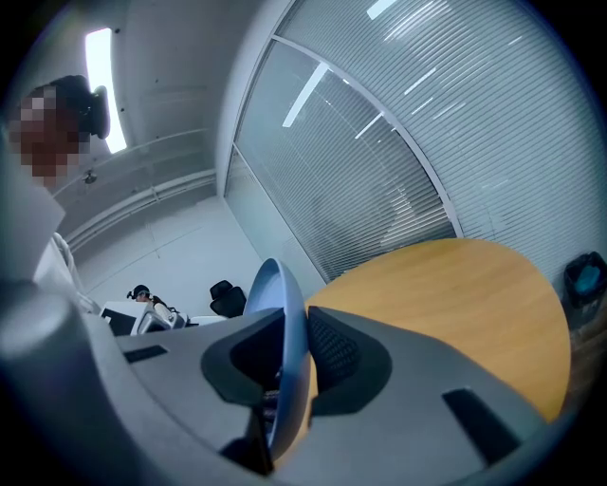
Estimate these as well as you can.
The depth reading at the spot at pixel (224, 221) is 2.27 m.
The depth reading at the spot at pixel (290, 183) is 1.08 m.
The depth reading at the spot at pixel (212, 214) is 2.25 m.
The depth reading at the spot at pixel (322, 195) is 0.93 m.
